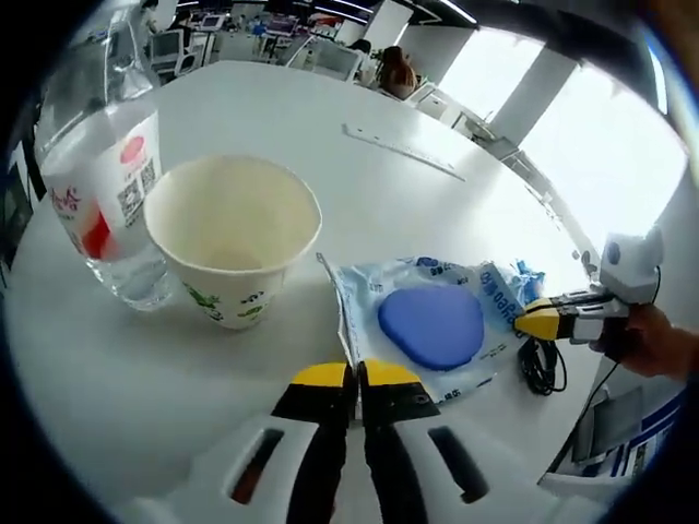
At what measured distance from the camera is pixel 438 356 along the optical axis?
5.87 inches

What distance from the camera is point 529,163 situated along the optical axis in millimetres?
1913

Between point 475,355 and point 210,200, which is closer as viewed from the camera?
point 210,200

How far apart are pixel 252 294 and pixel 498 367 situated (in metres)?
0.21

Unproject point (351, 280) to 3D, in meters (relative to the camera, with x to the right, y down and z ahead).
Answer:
(-0.004, 0.014, 0.168)

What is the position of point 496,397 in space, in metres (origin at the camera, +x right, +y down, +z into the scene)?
(0.133, 0.130, 0.159)

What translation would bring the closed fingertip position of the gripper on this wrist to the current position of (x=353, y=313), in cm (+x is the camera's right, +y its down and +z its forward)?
(0.1, -1.4, 3.0)

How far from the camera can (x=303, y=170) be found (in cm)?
23.4

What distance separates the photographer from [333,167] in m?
0.26

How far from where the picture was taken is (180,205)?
78 millimetres

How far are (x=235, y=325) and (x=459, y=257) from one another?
242 millimetres

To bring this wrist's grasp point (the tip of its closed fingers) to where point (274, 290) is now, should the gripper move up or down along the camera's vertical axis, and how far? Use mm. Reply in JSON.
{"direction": "up", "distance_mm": 37}

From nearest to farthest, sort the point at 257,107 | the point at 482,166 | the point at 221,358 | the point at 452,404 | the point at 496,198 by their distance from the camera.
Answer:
the point at 221,358 → the point at 452,404 → the point at 257,107 → the point at 496,198 → the point at 482,166

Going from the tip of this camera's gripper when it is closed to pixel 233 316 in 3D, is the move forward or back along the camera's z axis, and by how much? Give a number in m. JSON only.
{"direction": "back", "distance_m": 0.027}

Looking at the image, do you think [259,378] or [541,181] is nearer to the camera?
[259,378]

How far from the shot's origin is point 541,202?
1059 millimetres

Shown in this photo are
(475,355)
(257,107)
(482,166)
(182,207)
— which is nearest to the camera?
(182,207)

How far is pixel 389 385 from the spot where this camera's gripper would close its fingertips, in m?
0.04

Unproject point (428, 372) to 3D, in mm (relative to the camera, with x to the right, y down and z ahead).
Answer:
(52, 81, 146)

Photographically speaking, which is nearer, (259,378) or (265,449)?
(265,449)

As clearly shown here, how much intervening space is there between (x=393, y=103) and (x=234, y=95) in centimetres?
60.5

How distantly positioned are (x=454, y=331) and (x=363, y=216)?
137 mm

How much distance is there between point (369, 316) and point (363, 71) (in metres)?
2.57

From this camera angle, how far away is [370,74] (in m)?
1.88

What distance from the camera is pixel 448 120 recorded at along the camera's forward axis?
2.97 meters

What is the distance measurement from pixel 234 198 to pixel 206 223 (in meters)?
0.02

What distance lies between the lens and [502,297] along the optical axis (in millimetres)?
189
